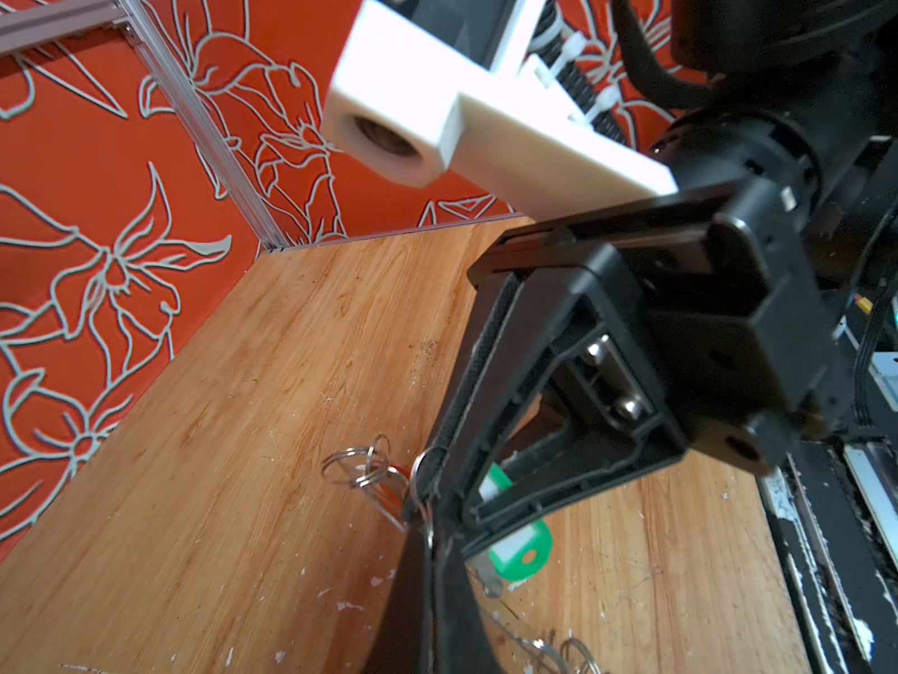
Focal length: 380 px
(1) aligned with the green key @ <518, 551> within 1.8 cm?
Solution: No
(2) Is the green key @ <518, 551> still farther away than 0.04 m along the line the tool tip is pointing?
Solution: No
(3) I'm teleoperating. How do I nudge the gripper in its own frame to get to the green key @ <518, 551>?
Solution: Right 2.9 cm, then down 2.9 cm, then forward 1.6 cm
